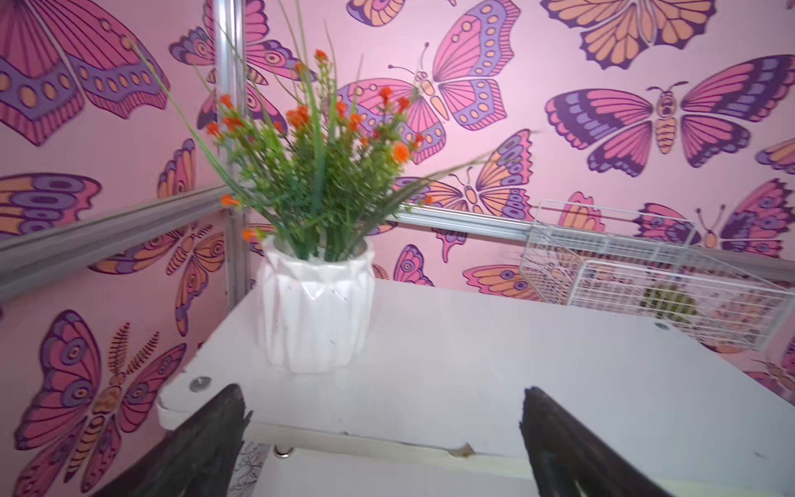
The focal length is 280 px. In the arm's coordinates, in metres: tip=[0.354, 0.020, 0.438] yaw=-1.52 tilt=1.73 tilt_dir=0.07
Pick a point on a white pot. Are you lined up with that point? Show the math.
White pot: pixel (316, 295)
Spot straight below the gripper: below the image
Error right in the image ≈ -0.043 m
Error up in the image ≈ 0.086 m
Image right, in the arm's axes = (cos(yaw), sin(yaw)) = (cos(-1.52), sin(-1.52)) = (0.051, -0.999)
Image up, in the arm's axes = (-sin(yaw), cos(yaw)) = (0.999, 0.051)
Move = error right · image right + error up · image up = -0.043 · (0.051, -0.999) + 0.086 · (0.999, 0.051) = (0.084, 0.047) m
Goal = tip + move = (0.354, 0.020) + (0.084, 0.047) = (0.438, 0.067) m
Length of the move = √(0.084² + 0.047²) = 0.096 m
Lined up (within 0.02 m)? 0.096 ≥ 0.02, so no
